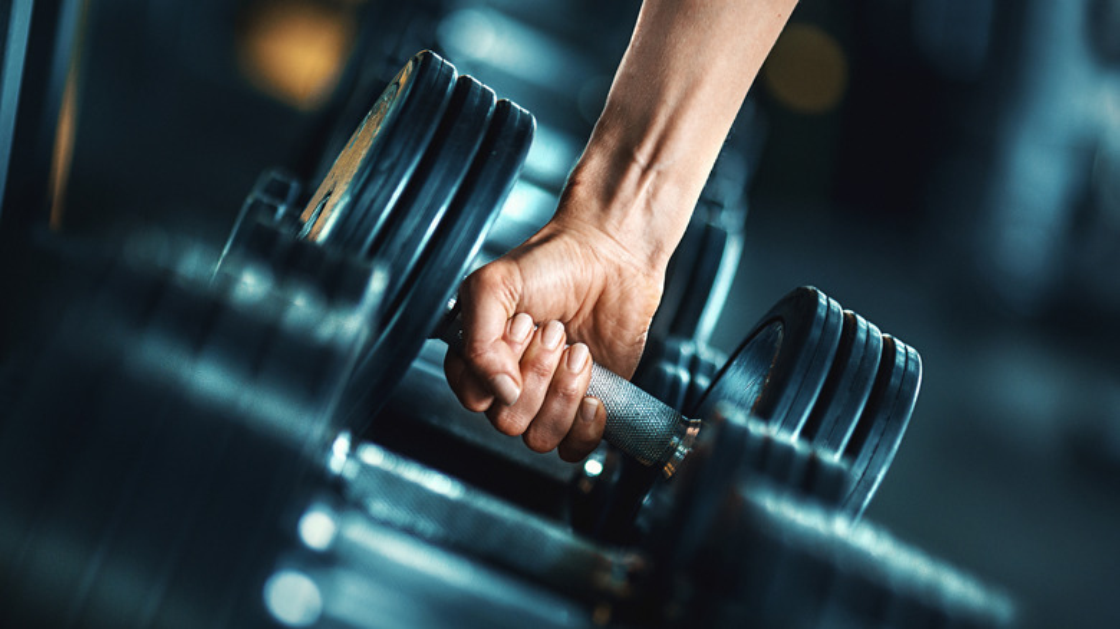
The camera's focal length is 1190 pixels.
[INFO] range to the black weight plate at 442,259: 52.8 cm
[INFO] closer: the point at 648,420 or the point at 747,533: The point at 747,533
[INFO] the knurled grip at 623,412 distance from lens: 56.2 cm
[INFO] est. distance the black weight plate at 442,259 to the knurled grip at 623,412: 11.4 cm
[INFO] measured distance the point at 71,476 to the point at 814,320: 31.4 cm
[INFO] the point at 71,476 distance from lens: 38.7 cm
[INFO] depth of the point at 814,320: 53.3 cm
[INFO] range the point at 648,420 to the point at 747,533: 16.3 cm
